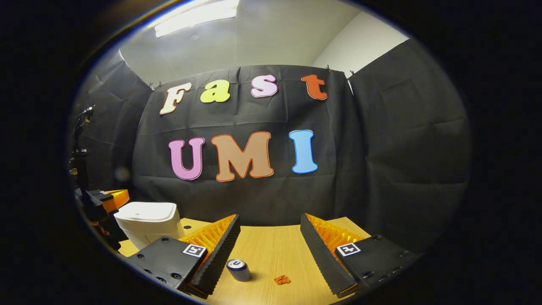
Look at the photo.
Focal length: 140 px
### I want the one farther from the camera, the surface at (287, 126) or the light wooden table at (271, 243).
the surface at (287, 126)

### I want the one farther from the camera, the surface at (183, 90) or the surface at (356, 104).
the surface at (356, 104)

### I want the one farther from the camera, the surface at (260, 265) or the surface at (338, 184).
the surface at (338, 184)

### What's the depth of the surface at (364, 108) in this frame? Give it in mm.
881 mm

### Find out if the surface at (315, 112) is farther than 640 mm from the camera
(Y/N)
Y

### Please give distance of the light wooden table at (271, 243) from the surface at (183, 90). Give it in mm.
1327 mm

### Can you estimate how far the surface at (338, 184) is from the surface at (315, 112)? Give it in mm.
608 mm

